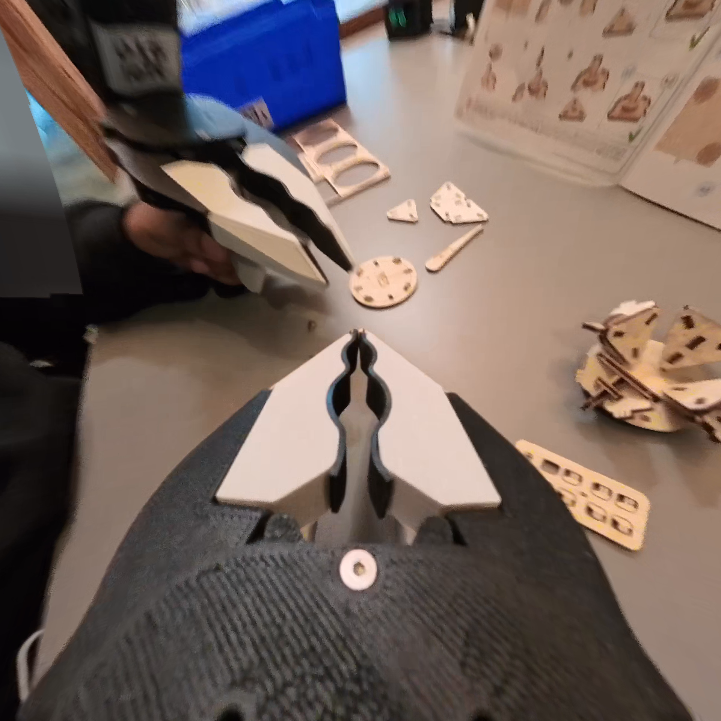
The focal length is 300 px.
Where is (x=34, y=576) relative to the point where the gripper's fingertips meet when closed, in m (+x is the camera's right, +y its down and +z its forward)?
(-0.182, 0.135, 0.016)

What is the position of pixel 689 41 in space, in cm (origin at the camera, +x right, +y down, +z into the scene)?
(19.9, -19.2, 18.3)

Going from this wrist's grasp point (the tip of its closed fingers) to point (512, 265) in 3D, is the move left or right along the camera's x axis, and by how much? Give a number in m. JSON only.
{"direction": "right", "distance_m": 0.110}

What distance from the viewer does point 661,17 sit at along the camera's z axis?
0.615 ft

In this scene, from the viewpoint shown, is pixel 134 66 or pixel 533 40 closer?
pixel 134 66

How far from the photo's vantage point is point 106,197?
89.52 inches

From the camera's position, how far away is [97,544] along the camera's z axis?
7.08 inches

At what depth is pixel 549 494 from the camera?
6.6 cm

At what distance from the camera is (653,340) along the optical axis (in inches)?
6.41

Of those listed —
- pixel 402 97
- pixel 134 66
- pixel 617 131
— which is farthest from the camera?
pixel 402 97

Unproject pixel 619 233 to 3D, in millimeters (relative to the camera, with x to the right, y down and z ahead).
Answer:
(181, -89, 212)

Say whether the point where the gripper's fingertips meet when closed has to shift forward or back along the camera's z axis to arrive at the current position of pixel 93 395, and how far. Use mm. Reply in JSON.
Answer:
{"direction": "forward", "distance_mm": 95}

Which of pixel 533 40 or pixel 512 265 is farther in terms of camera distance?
pixel 533 40

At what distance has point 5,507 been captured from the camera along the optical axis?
16.6 centimetres

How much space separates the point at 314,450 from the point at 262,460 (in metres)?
0.013

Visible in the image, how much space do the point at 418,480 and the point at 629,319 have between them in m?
0.144

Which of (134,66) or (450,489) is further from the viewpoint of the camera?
(134,66)

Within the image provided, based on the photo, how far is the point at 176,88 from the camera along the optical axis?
185 millimetres

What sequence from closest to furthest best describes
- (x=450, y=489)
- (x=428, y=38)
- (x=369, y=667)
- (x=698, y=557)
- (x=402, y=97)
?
(x=369, y=667)
(x=450, y=489)
(x=698, y=557)
(x=402, y=97)
(x=428, y=38)

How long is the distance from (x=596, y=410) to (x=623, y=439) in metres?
0.017

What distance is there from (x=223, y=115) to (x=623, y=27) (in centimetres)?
26.9

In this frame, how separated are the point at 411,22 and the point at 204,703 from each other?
779 mm

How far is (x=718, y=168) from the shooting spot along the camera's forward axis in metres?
0.188

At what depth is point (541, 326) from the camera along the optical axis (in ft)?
0.619

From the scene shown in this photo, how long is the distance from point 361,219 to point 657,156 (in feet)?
0.723

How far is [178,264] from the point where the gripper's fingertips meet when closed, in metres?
0.190

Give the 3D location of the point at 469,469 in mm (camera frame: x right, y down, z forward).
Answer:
(25, 25, 71)
